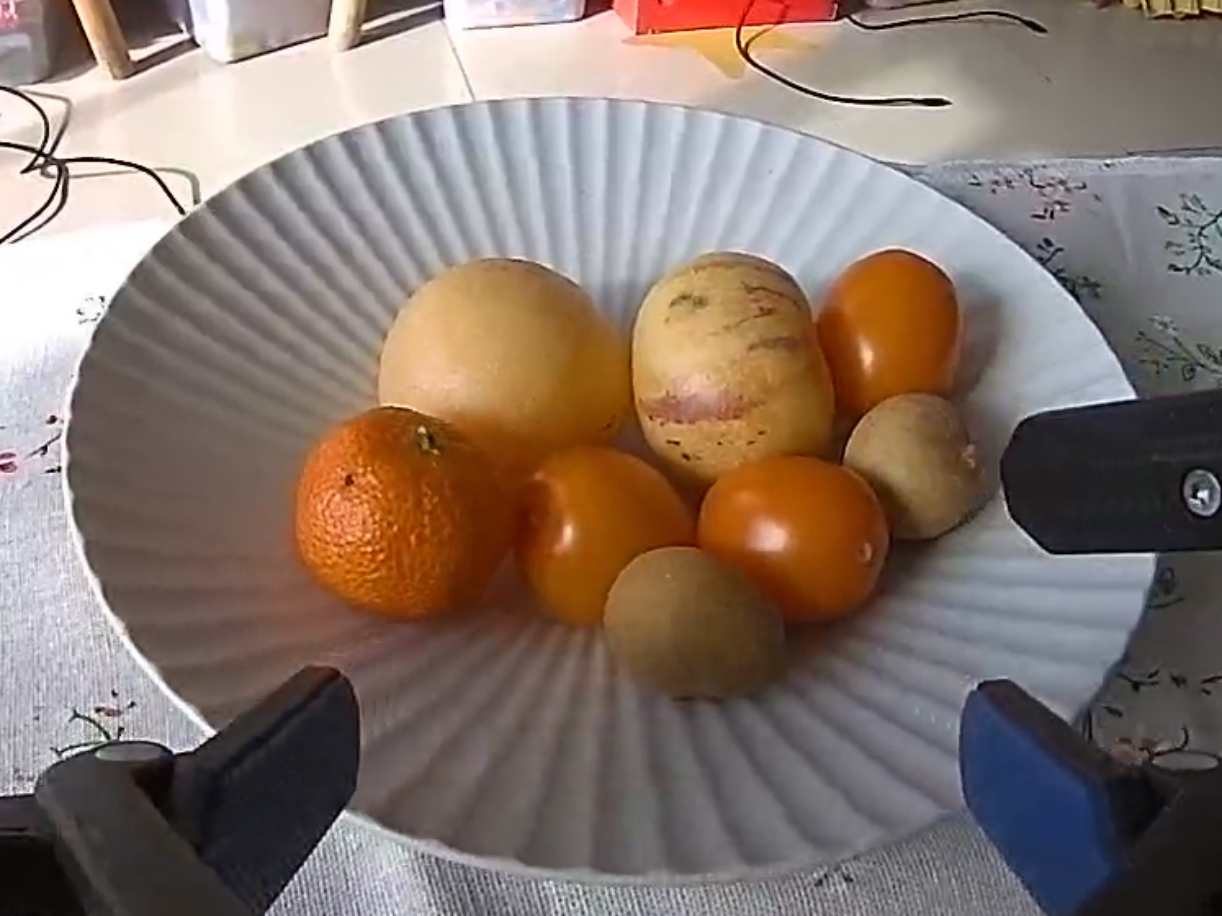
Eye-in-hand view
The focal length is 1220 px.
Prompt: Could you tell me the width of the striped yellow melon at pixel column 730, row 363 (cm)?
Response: 3.6 centimetres.

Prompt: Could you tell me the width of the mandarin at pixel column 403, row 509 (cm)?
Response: 3.7 centimetres.

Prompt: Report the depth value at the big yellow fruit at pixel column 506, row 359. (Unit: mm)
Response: 224 millimetres.

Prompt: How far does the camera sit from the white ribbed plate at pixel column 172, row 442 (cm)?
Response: 21.2 centimetres.

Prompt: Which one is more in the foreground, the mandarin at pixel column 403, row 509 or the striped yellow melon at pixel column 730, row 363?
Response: The mandarin.

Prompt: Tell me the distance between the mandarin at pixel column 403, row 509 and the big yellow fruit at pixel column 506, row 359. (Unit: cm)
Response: 4.4 centimetres.

